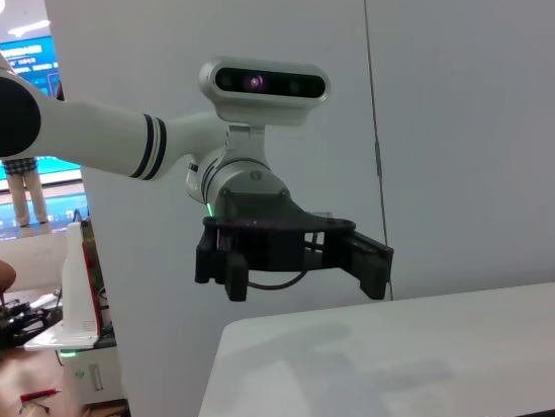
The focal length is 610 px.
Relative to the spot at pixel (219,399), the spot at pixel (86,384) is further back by 149.9 centimeters.
